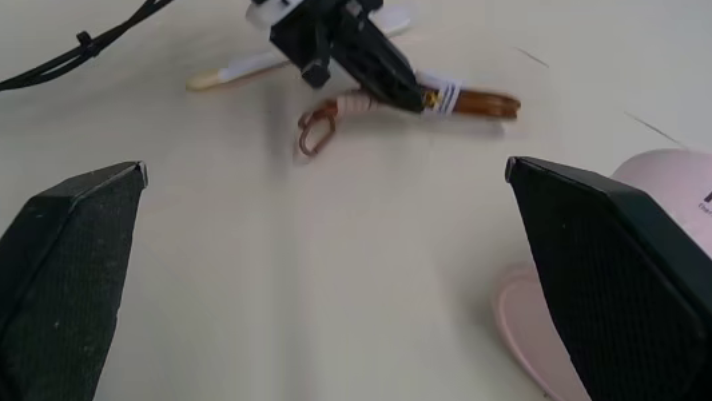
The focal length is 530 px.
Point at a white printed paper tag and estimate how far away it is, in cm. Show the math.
Location: (440, 99)
Endpoints: (428, 115), (439, 77)
Size in the image = √((439 − 428)² + (115 − 77)²) = 40 px
Actual size ≈ 2.4 cm
Distance = focal length × actual size ÷ size in the image = 530 × 2.4 ÷ 40 = 31.8 cm
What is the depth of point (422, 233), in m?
0.276
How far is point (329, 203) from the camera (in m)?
0.292
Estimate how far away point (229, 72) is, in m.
0.357
